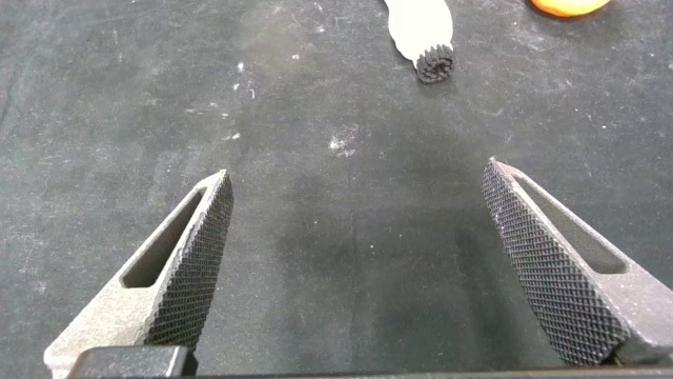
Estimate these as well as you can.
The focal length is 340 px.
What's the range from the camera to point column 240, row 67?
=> about 258 millimeters
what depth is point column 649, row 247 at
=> about 200 millimeters
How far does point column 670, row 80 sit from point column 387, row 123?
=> about 215 millimeters
